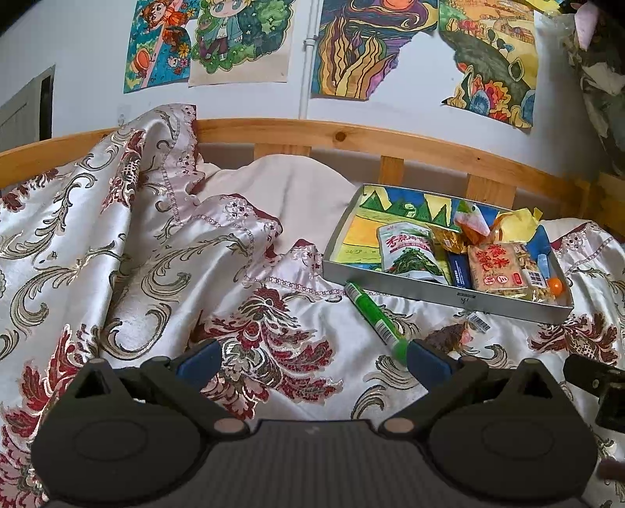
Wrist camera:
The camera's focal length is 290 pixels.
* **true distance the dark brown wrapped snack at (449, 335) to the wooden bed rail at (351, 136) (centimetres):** 41.3
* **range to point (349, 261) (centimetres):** 40.7
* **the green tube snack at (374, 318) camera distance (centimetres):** 29.9
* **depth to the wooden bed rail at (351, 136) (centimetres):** 51.7
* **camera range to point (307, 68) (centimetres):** 51.8
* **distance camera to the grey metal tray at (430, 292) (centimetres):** 32.8
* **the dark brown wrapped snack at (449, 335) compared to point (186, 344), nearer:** point (186, 344)
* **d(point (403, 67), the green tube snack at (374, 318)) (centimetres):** 53.5
